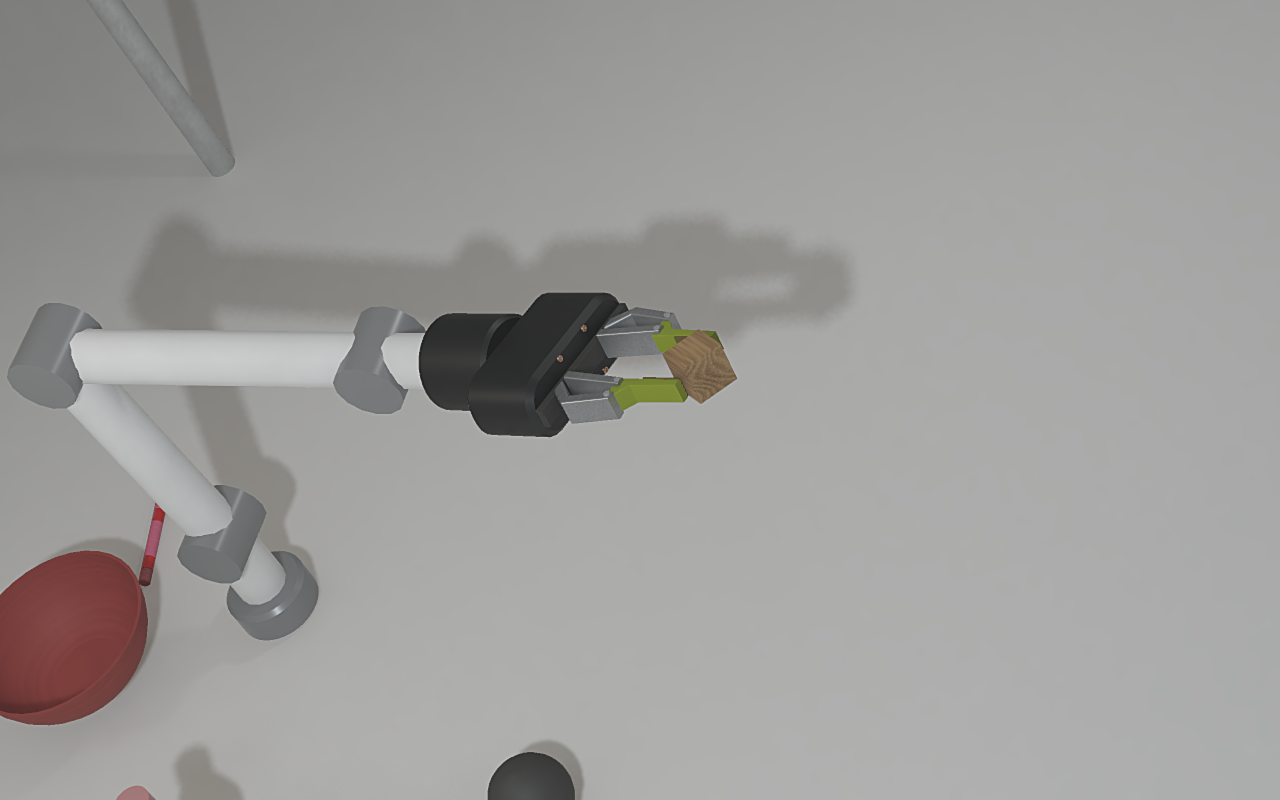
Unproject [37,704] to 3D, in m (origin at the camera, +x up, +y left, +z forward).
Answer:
(-0.262, 0.519, 2.486)

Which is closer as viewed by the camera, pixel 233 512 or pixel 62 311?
pixel 62 311

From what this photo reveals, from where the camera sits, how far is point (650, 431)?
242.6 centimetres

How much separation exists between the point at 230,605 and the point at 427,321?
34.0 cm

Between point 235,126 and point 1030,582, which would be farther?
point 235,126

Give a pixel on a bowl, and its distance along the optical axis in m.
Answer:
(69, 637), 2.529 m

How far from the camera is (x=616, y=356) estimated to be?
207.5cm

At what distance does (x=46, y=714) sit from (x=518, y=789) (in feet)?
1.548

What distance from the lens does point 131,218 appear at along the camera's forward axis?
2.879 metres

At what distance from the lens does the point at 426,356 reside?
2.114m

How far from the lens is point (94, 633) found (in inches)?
99.33

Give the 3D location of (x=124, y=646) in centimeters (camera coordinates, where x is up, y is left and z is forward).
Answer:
(-20.6, 43.1, 241.2)

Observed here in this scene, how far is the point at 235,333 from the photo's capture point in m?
2.198

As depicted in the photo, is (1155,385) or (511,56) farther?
(511,56)

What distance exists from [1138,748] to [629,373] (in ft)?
2.040

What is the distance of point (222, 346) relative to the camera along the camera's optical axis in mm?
2189

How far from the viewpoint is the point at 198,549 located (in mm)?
2355

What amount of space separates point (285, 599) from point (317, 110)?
0.644 metres
